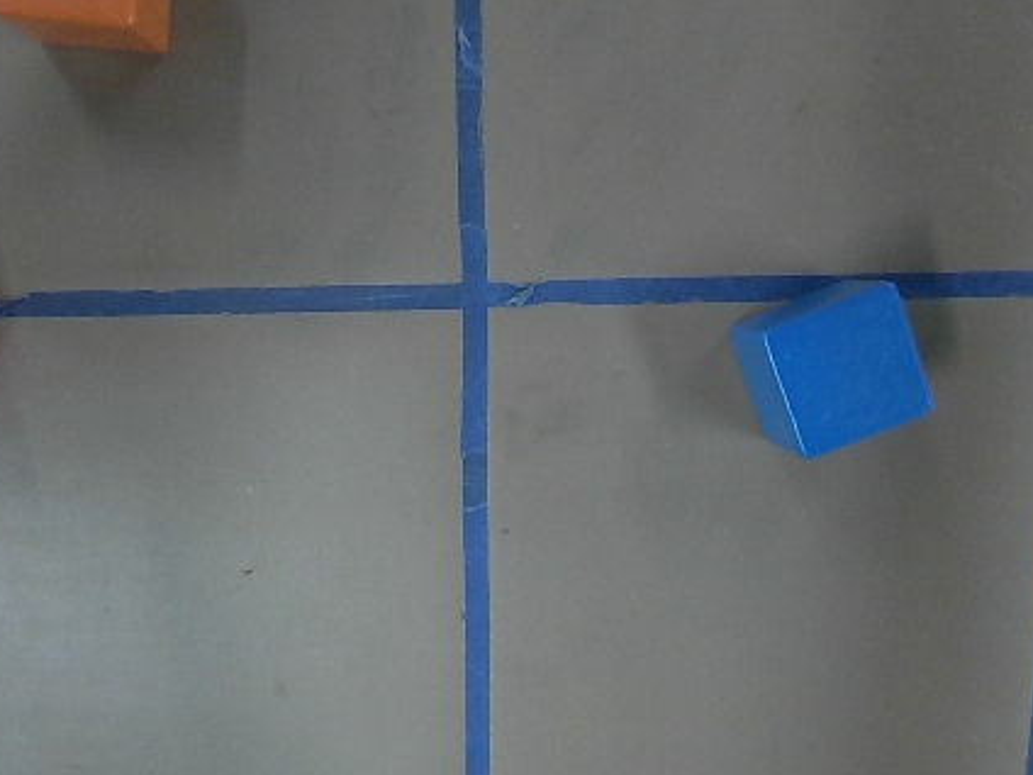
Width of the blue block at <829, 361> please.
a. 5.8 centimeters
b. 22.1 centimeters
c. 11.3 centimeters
a
